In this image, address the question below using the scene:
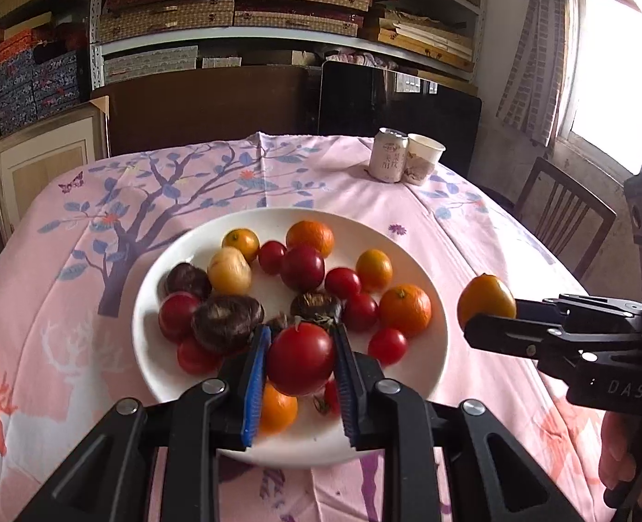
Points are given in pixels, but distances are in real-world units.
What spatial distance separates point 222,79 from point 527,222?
1.260 metres

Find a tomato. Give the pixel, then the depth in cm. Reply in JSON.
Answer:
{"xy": [300, 359], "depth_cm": 10.0}

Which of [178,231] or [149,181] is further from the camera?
[149,181]

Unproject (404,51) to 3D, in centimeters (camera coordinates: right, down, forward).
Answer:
(43.0, -102.2, 107.7)

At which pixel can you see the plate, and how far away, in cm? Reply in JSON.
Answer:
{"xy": [436, 366], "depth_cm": 19.1}

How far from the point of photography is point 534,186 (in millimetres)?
756

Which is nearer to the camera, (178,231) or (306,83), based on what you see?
(178,231)

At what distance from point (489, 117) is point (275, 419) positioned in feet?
5.867

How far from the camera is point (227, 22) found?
2.501 ft

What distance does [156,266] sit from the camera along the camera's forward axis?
0.220 m

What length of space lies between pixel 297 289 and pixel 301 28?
3.835 ft

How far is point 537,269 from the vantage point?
356mm

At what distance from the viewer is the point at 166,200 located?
0.363m

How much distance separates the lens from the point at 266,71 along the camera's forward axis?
94.5cm

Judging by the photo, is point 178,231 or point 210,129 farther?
point 210,129

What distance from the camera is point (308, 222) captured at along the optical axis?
0.274m

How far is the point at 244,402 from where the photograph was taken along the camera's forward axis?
7.3 centimetres

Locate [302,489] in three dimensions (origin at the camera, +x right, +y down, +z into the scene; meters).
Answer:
(-0.009, 0.147, 0.140)

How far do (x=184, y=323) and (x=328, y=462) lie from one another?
5.19 inches
